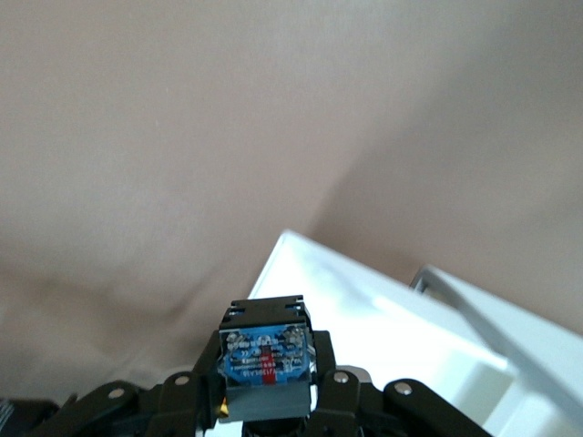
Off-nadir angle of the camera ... 13°
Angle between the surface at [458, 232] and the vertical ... 90°
